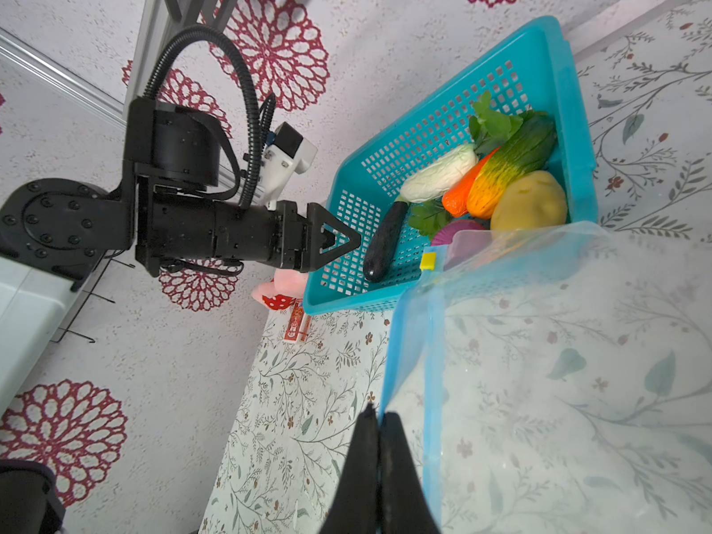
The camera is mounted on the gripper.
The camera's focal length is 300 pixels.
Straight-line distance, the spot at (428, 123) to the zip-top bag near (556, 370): 0.32 m.
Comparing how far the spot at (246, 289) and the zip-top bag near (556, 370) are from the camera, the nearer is the zip-top bag near (556, 370).
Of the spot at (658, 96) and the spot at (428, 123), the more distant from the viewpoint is the spot at (428, 123).
